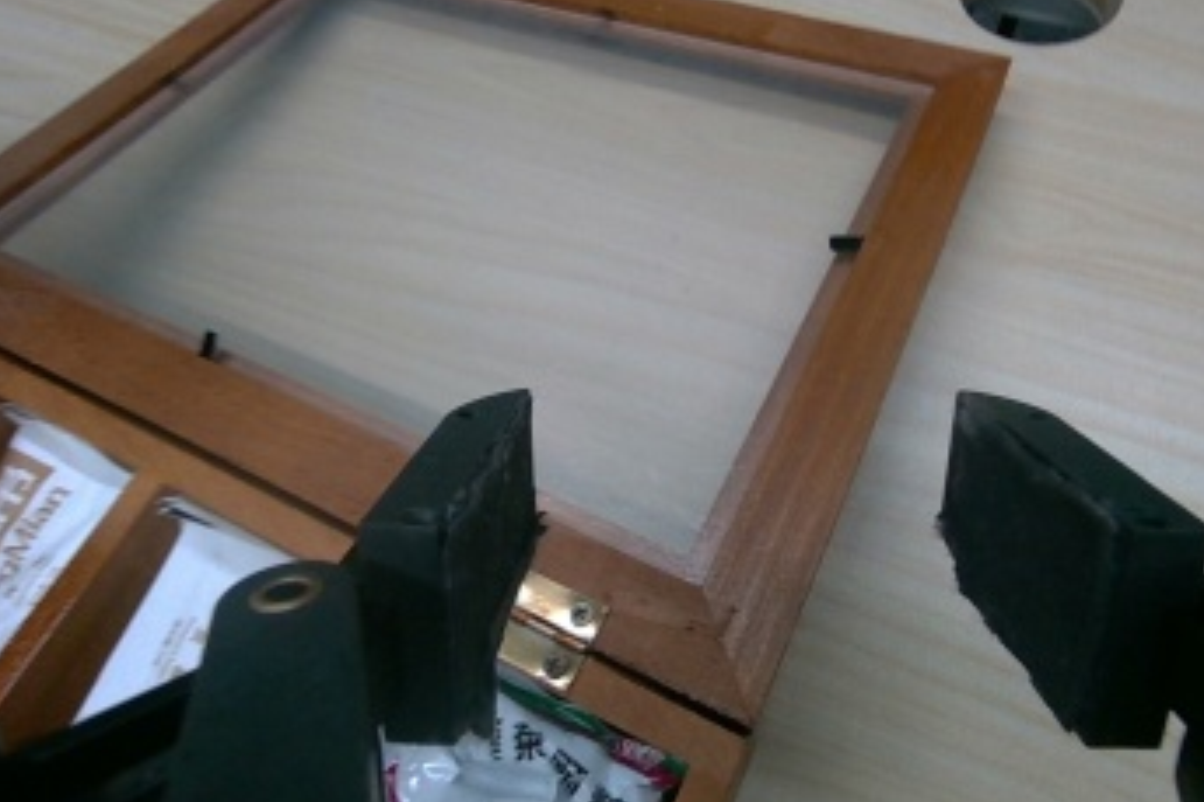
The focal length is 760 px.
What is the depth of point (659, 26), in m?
0.248
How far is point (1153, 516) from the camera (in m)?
0.068
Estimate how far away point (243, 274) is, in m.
0.241
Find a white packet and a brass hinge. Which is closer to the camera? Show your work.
White packet: pixel (61, 485), depth ≈ 17.6 cm
Brass hinge: pixel (558, 614), depth ≈ 13.3 cm
Depths: 13.3 < 17.6
Closer: brass hinge
